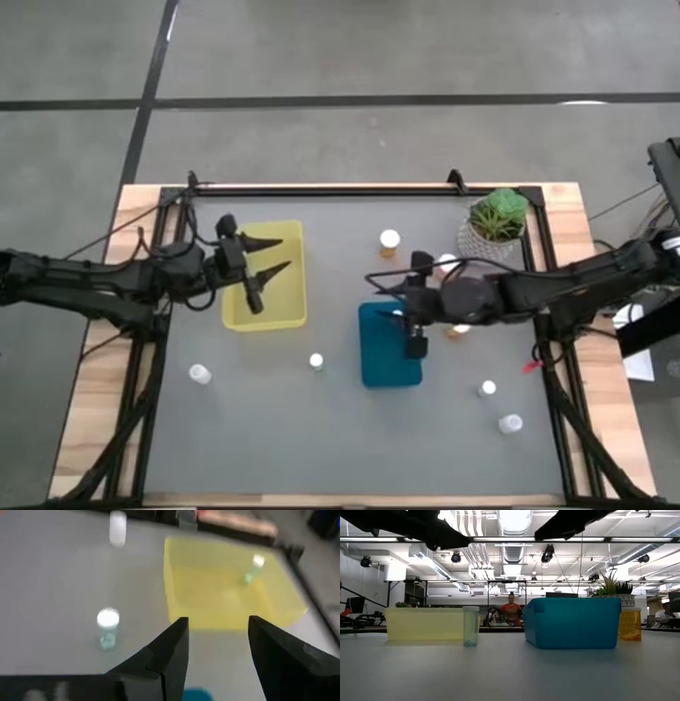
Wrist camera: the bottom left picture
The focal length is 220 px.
What's the along-axis gap between the gripper tips and the yellow bin located at x=214, y=591? Say it as you would aloud.
Thirty-three centimetres.
